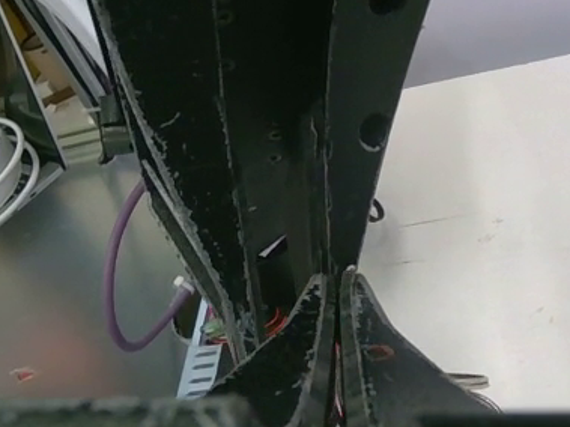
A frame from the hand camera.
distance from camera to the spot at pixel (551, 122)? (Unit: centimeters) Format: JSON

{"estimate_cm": 56.3}

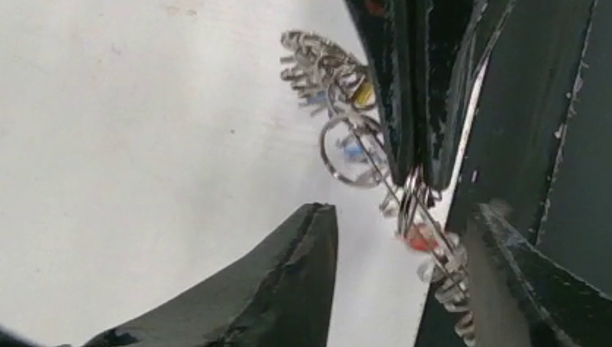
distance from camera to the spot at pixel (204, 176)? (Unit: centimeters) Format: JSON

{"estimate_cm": 41.1}

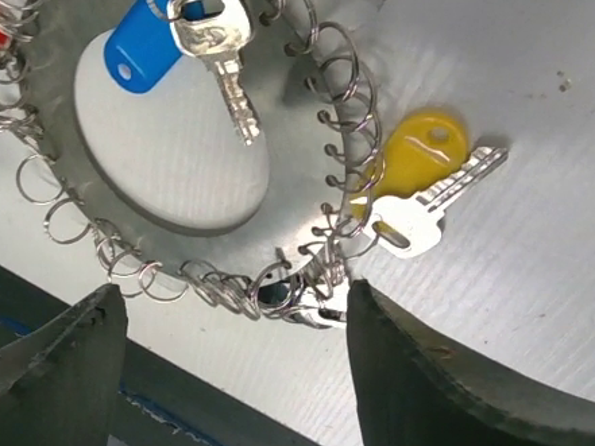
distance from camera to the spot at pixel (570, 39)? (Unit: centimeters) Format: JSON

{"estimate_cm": 15.0}

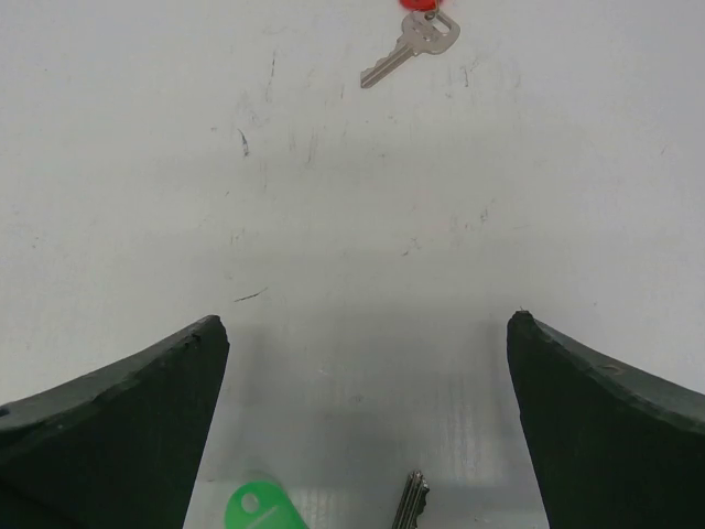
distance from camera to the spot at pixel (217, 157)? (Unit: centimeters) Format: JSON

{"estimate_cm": 20.3}

